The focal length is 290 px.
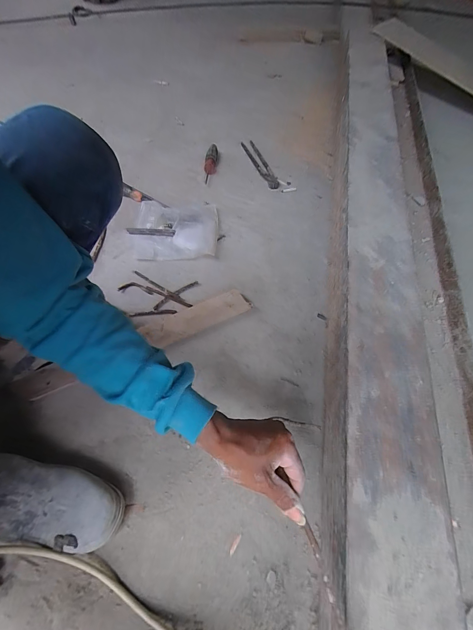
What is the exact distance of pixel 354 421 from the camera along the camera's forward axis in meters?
0.388

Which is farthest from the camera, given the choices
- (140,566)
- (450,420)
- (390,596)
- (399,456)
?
(450,420)

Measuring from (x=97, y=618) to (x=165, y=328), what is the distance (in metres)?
0.431

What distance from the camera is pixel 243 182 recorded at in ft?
2.628

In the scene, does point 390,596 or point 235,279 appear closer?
point 390,596

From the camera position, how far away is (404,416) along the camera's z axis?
0.391 meters

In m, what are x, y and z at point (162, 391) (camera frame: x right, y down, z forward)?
(-0.077, 0.080, 0.305)

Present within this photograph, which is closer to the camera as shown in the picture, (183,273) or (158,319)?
(158,319)

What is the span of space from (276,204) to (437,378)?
542 mm

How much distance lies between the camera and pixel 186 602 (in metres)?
0.406

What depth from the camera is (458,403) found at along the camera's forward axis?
49.8 centimetres

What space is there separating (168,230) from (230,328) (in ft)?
0.987

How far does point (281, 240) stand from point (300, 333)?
24.9 cm

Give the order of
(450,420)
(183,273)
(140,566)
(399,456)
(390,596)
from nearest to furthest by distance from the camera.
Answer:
(390,596) → (399,456) → (140,566) → (450,420) → (183,273)

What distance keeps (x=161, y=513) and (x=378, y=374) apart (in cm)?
39.0

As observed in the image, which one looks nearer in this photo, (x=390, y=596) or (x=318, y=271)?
(x=390, y=596)

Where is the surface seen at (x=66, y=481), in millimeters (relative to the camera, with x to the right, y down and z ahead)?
(-245, 241, 424)

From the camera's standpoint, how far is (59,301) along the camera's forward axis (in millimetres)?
289

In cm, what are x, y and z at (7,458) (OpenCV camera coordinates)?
(-31.8, 20.0, 40.8)

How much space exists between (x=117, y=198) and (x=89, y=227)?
4.4 cm

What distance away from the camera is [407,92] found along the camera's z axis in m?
1.008

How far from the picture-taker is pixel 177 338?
1.909 ft

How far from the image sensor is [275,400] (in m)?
0.545
